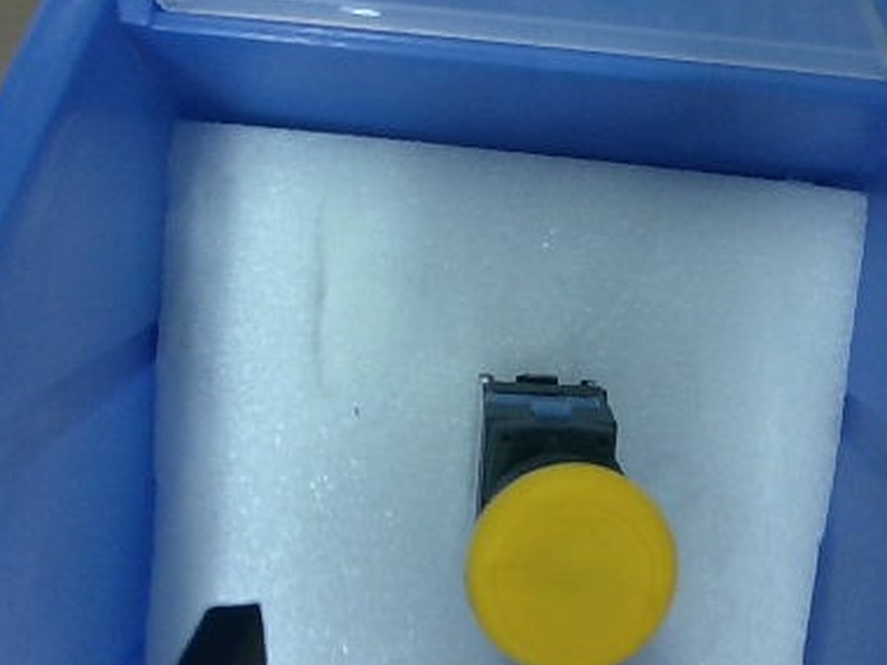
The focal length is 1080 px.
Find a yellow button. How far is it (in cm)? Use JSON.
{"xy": [573, 565], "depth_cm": 19.2}
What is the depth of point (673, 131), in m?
0.248
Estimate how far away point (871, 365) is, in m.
0.254
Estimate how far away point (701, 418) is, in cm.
26.8
